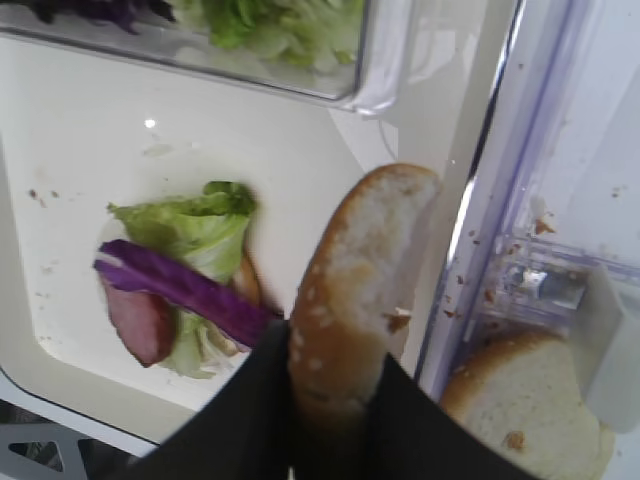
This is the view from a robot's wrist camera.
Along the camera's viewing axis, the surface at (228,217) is 22 centimeters out.
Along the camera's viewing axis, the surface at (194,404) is 31 centimeters out.
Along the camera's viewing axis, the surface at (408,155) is 20 centimeters out.
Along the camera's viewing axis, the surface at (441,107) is 19 centimeters out.
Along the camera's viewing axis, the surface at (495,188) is 20 centimeters out.
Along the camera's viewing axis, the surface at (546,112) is 18 centimeters out.
